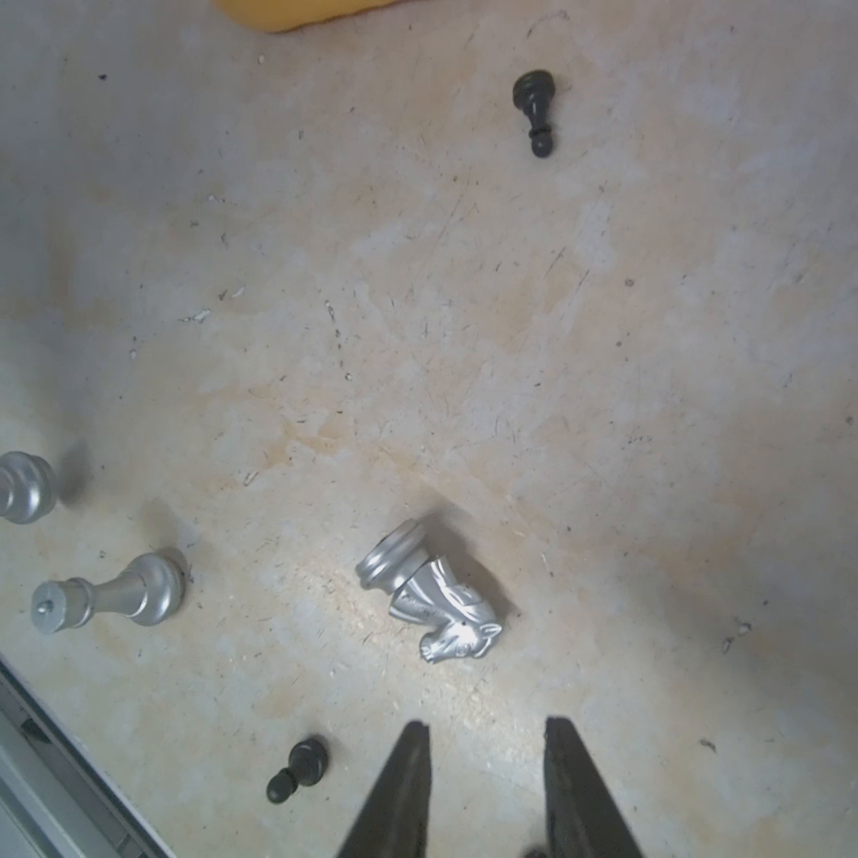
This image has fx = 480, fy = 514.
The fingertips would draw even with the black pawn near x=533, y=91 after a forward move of 14.4 centimeters.
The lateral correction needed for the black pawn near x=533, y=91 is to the right.
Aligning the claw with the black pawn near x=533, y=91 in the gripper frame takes 1.4 centimeters right and 11.8 centimeters up.
